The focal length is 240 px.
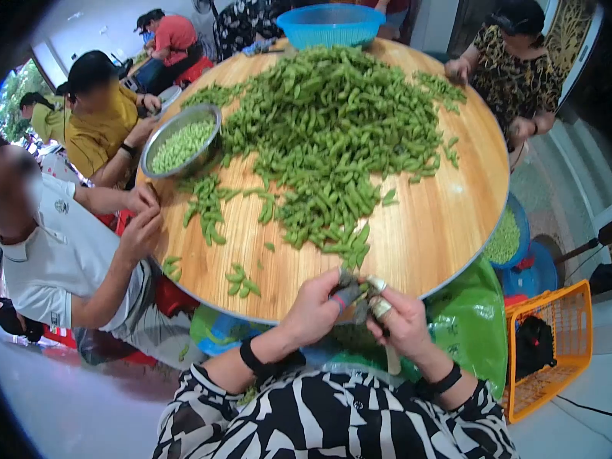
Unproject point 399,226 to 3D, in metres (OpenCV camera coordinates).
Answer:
(0.174, -0.007, 0.414)

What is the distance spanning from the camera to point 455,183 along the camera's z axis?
42.8cm

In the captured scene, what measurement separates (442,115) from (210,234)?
0.656 m

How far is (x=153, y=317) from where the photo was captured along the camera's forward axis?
625 mm

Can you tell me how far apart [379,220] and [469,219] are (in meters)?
0.196

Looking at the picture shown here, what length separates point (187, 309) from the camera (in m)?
0.823

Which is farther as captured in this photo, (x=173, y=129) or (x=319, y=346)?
(x=173, y=129)

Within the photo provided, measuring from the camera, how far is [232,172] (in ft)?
1.695

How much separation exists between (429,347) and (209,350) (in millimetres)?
472

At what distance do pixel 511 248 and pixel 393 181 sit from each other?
71.6 cm

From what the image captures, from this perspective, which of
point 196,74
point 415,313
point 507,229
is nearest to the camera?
point 415,313

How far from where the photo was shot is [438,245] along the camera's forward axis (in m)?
0.388

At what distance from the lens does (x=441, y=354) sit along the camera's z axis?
0.824 ft

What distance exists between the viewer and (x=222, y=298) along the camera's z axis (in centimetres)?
40.4

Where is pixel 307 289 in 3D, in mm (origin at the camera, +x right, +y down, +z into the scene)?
(1, 76, 292)

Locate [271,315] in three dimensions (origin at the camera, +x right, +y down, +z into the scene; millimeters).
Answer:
(-61, 146, 379)

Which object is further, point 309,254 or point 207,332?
point 207,332

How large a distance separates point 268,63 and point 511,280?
1515 mm

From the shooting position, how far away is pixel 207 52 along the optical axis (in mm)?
1568

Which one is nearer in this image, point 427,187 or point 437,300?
point 427,187

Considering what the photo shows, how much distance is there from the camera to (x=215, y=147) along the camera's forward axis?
1.742 ft

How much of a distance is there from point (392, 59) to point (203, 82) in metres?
0.732

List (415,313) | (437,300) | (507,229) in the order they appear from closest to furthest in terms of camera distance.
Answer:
(415,313) < (437,300) < (507,229)
